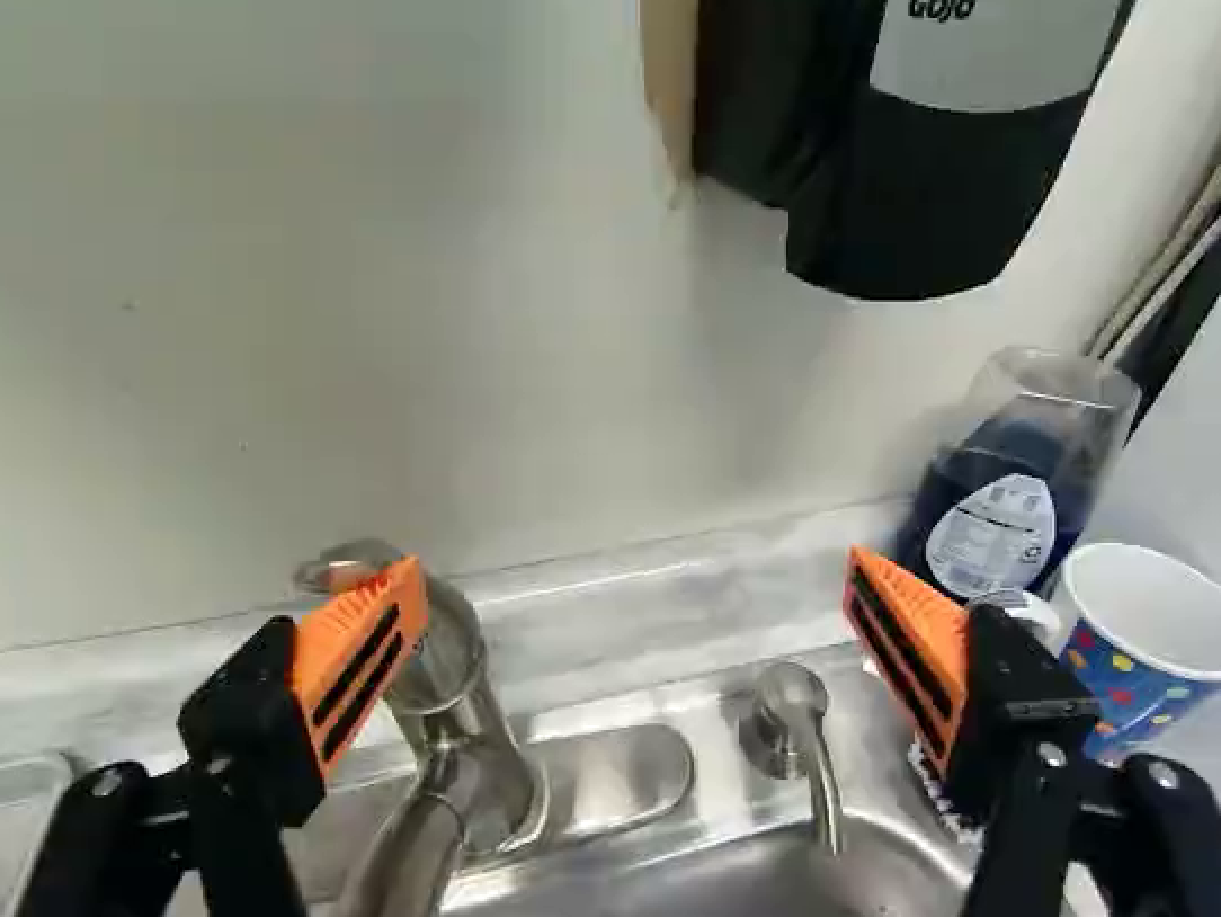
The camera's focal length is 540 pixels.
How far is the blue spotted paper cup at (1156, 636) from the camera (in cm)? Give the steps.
Real size ≈ 9.3 cm
Opposite edges: (1130, 544), (1179, 717)
Size in pixels = √((1179 − 1130)² + (717 − 544)²) = 180 px
Distance = focal length × real size / size in pixels = 540 × 9.3 / 180 = 27.9 cm
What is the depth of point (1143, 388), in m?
0.325
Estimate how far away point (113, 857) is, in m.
0.089
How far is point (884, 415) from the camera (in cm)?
36.3
